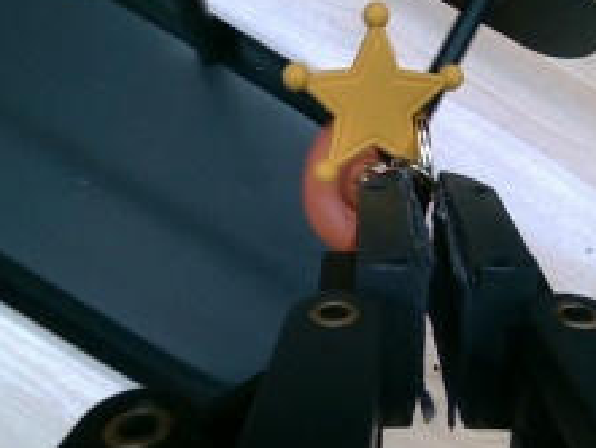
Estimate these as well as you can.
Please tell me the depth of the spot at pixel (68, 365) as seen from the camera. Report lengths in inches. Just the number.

11.3

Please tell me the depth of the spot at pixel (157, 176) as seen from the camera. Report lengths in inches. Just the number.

11.5

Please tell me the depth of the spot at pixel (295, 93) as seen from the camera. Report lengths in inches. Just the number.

11.4

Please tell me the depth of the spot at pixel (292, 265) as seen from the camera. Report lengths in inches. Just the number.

11.3

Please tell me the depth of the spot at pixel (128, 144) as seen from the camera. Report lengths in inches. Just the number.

11.5

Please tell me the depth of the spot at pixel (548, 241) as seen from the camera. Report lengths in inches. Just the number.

11.3

